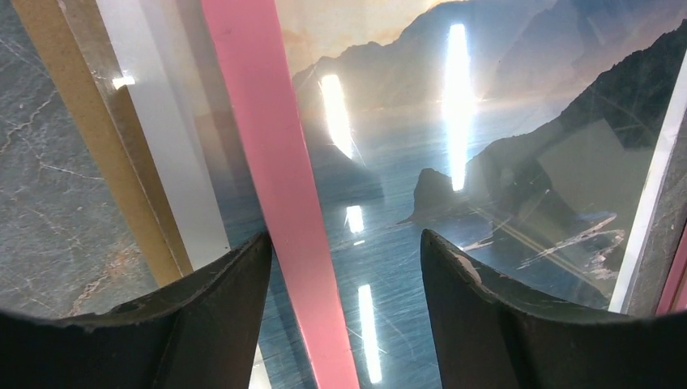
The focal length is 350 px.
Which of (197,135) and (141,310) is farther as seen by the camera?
(197,135)

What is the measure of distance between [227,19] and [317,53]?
0.03 meters

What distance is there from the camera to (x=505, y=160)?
0.18 meters

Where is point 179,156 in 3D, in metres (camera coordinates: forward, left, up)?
(0.128, 0.062, 0.015)

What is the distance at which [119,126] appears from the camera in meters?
0.12

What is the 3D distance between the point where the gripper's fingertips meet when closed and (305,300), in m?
0.04

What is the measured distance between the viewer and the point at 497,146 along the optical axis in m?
0.18

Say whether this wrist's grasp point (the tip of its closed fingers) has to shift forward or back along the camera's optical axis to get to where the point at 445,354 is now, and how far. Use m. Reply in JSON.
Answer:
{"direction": "back", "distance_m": 0.038}

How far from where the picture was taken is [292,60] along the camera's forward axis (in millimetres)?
128

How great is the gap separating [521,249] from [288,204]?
0.505 feet

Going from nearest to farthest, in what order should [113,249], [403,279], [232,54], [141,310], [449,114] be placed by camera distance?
1. [141,310]
2. [232,54]
3. [113,249]
4. [449,114]
5. [403,279]

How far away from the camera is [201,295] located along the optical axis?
3.26 inches

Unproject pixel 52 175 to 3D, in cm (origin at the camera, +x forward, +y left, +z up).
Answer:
(12.0, 10.2, 0.7)

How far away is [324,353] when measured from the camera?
6.93 inches

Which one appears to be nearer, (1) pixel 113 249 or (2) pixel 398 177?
(1) pixel 113 249

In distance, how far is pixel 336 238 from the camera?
0.17 m

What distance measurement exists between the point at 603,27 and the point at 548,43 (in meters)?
0.04

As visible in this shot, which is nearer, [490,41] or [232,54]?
[232,54]

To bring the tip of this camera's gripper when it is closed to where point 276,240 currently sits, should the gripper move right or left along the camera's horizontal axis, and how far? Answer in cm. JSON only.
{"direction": "left", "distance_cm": 2.8}

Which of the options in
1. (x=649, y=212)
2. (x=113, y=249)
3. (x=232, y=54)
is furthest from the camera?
(x=649, y=212)

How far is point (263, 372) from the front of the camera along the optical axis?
7.18 inches

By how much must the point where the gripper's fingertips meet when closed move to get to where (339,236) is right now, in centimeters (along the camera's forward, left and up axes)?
(1.6, 0.3, -0.1)

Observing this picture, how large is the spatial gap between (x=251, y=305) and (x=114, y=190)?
0.07m

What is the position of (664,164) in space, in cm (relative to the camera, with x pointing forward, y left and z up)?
(24.2, -22.0, 2.2)

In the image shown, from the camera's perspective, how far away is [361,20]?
0.13 metres

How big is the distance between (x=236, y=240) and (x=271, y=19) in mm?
87

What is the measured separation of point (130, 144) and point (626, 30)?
0.24 meters
